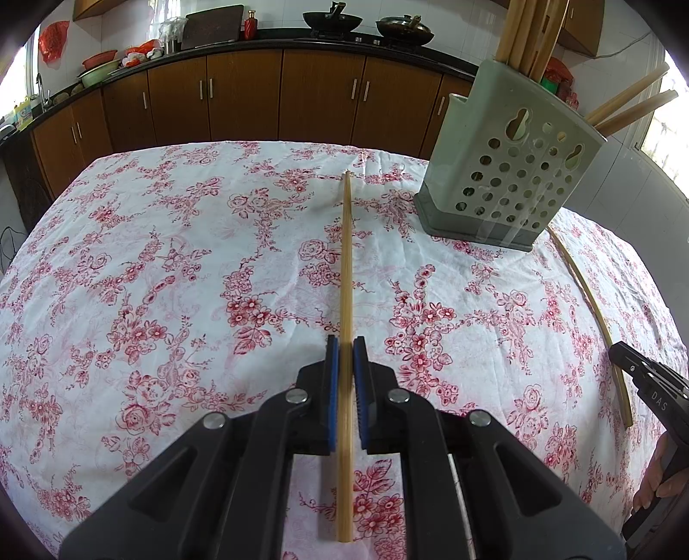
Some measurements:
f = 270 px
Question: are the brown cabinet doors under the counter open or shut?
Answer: the cabinet doors are shut.

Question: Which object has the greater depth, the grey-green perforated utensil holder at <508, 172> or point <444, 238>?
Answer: point <444, 238>

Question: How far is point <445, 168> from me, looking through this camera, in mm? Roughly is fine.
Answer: about 176 mm

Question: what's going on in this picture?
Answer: black gripper jaws are over a thin wooden stick on a table with a floral cloth, with a perforated holder full of sticks nearby and a kitchen counter behind.

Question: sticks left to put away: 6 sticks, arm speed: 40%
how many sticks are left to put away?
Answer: 6 sticks left

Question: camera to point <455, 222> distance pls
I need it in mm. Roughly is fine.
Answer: about 199 mm

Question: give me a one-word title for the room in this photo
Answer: kitchen

